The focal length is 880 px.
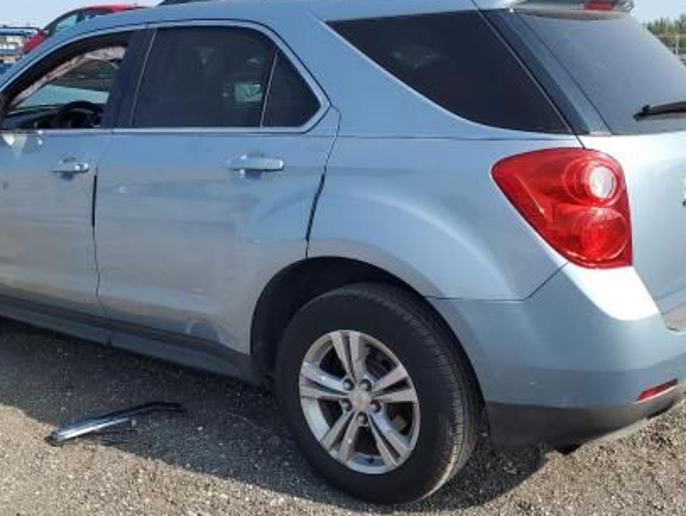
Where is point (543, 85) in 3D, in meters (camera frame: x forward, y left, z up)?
(2.83, -0.64, 0.55)

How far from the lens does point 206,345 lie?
3.64 metres

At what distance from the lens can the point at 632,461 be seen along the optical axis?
3.56 m

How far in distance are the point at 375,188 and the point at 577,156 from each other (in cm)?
68

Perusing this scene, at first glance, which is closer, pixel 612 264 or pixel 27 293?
pixel 612 264

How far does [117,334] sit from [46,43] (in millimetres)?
1483

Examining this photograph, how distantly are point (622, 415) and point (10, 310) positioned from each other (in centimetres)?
308

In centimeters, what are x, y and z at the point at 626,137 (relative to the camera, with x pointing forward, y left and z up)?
(282, -90, 38)

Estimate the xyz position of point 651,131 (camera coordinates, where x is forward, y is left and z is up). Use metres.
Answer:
(2.94, -1.02, 0.42)

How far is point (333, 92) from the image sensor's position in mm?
3208

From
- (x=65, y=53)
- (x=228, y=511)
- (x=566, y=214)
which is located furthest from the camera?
(x=65, y=53)

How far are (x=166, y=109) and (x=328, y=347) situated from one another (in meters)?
1.30

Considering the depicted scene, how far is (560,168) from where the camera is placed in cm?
271

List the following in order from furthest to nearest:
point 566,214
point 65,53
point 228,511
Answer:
1. point 65,53
2. point 228,511
3. point 566,214

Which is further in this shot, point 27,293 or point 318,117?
point 27,293

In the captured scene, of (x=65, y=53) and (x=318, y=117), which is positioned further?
(x=65, y=53)

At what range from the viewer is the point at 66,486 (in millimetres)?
3381

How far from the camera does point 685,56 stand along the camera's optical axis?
3179 centimetres

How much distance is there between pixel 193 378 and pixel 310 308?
152 centimetres

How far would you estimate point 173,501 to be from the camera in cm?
328

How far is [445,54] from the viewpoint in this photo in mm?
3010

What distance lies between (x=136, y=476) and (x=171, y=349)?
0.57m

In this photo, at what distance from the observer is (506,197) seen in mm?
2768
